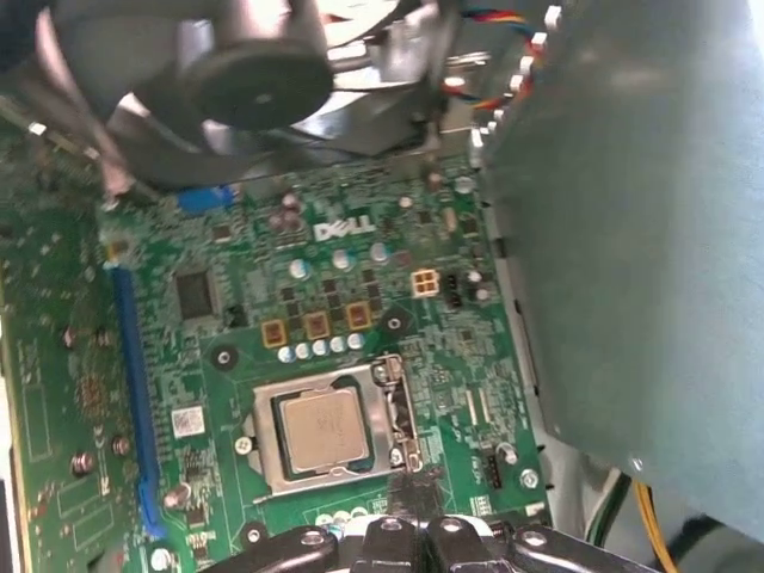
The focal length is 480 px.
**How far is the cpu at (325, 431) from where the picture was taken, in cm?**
19.5 cm.

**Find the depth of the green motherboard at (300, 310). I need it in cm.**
20.5 cm.

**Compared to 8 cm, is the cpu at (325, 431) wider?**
No.

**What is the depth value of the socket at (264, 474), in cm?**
19.7 cm.

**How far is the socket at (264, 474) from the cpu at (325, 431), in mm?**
32 mm.

